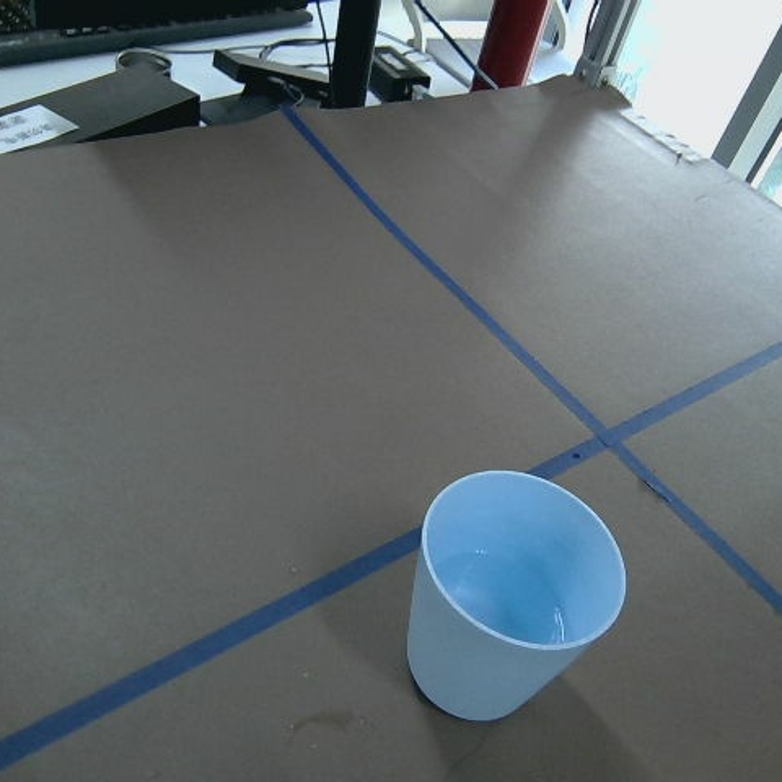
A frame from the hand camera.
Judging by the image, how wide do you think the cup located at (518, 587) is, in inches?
That'd be about 2.9in.
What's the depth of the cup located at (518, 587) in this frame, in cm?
I'd estimate 33.7cm.
